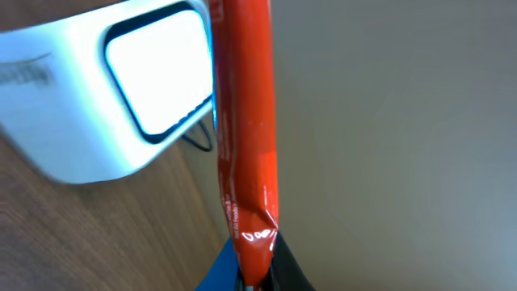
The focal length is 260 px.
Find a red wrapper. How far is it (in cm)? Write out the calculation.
Position in the image: (241, 17)
Edges: (218, 143), (275, 140)
Size in pixels = √((275 - 218)² + (143 - 140)²) = 57 px
Actual size ≈ 1.3 cm
Depth = focal length · actual size / size in pixels = 260 · 1.3 / 57 = 5.9 cm
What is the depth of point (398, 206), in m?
0.339
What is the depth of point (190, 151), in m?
0.330
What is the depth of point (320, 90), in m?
0.260
